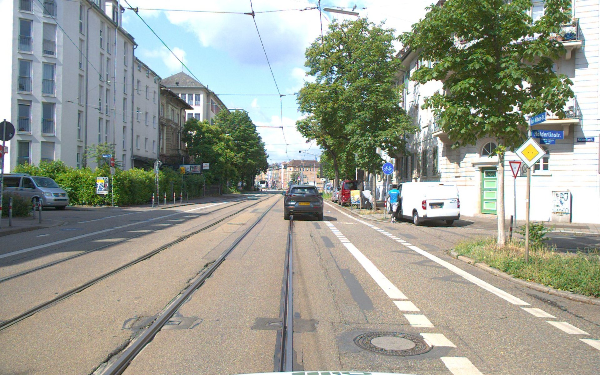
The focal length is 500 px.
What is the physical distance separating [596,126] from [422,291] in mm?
19454

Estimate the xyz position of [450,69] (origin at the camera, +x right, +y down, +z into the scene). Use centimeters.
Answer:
(351, -264, 1215)

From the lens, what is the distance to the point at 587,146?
2283cm

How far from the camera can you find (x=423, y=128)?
114ft

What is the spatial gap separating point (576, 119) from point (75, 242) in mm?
20602

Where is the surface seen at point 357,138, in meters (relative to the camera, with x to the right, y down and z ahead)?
(3.84, -3.19, 36.55)

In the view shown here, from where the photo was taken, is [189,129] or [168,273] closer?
[168,273]

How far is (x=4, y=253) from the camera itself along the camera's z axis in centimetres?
1109

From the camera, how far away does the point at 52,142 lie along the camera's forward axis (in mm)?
36044

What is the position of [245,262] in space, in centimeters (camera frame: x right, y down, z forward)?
(-117, 147, 994)

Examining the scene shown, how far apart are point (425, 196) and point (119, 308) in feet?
57.7

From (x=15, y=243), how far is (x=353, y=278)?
9.58 metres

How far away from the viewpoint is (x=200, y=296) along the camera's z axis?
273 inches

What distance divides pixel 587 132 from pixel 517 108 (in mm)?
13755

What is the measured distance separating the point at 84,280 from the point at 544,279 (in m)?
7.59

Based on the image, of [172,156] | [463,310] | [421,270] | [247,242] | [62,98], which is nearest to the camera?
[463,310]

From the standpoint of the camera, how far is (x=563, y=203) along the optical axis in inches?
912

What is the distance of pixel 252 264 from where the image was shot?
9650mm

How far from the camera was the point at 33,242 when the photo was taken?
1326 cm

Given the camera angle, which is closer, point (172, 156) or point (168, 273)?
point (168, 273)

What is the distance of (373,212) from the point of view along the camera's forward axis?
29.8 m

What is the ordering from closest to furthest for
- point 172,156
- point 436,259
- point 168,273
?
point 168,273
point 436,259
point 172,156
